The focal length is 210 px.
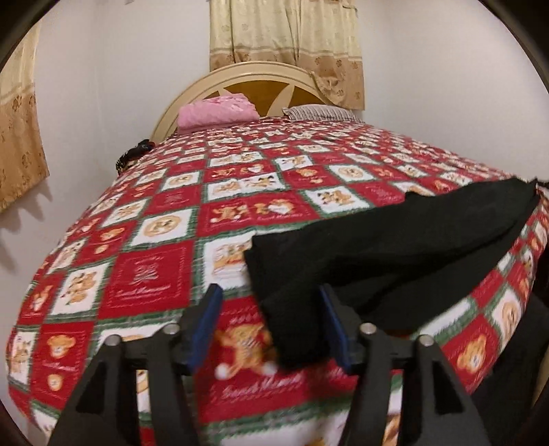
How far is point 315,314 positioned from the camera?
0.12 metres

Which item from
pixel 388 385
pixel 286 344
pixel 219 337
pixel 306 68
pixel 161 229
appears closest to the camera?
pixel 388 385

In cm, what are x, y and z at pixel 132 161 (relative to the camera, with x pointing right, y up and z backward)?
(-98.2, 52.7, -123.1)

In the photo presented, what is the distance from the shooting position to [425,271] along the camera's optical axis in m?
0.14

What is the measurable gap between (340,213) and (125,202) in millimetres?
390

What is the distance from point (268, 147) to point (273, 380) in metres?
0.59

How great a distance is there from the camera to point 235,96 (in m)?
1.36

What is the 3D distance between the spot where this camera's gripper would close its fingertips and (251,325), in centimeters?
3.5

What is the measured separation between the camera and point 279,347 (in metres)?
0.11

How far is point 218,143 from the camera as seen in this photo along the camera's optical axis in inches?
28.98

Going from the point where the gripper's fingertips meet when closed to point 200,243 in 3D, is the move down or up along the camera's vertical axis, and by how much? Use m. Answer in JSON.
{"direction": "up", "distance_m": 0.025}

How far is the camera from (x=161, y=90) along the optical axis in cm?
129.9

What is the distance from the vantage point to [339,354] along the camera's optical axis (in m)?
0.07

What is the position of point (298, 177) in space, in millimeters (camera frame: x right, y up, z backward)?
(55, 103, -372)

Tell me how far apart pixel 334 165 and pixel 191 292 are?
0.38m

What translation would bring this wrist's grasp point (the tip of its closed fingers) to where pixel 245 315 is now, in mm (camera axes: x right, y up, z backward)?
(-16, -26, -19)

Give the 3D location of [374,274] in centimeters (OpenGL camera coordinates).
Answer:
(7.6, -2.8, -13.3)

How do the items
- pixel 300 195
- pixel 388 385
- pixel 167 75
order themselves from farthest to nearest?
1. pixel 167 75
2. pixel 300 195
3. pixel 388 385

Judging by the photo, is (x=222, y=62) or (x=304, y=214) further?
(x=222, y=62)

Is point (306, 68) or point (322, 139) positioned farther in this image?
point (306, 68)

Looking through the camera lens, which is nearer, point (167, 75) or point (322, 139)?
point (322, 139)

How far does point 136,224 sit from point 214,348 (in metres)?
0.23

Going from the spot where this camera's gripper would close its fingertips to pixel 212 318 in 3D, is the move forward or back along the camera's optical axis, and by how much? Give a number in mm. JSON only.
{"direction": "back", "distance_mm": 37}

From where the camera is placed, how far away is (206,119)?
1.19 meters

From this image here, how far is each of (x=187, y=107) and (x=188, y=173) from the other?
3.683ft

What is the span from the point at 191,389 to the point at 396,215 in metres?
0.24

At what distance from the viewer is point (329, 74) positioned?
149.7 centimetres
